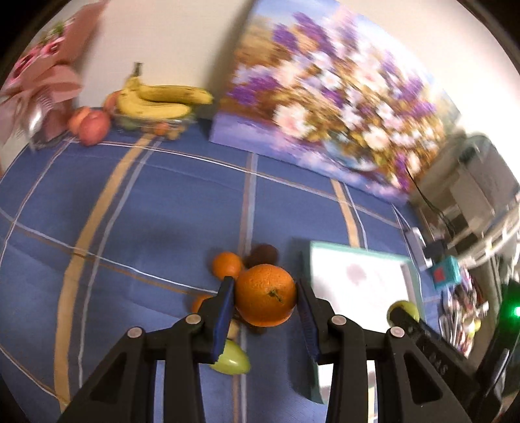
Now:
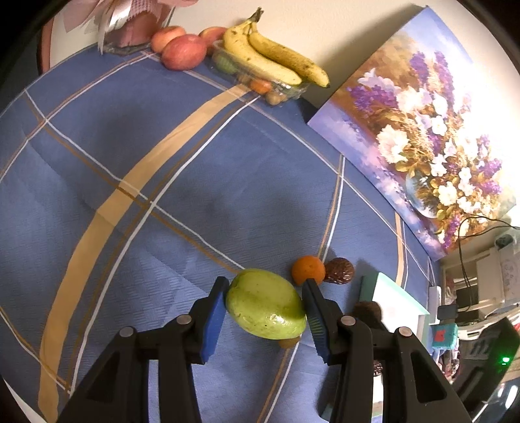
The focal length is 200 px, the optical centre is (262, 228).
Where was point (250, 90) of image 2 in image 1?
[154, 135]
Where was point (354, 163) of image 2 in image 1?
[267, 154]
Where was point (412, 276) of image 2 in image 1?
[372, 231]
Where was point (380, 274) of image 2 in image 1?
[316, 243]
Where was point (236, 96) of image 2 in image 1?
[142, 147]
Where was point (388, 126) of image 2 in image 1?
[279, 106]
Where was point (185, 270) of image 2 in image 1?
[132, 298]
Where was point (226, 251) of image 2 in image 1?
[156, 273]
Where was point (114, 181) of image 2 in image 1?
[70, 249]
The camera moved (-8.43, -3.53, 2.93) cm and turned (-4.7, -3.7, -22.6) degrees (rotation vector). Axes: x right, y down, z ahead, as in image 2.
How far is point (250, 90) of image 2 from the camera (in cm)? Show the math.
Match in image 1: (154, 135)
Lens distortion: too large to triangulate
Depth by eye ≈ 29.2 cm
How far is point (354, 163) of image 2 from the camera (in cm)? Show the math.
Match in image 1: (267, 154)
Lens distortion: too large to triangulate
Depth by eye ≈ 35.6 cm
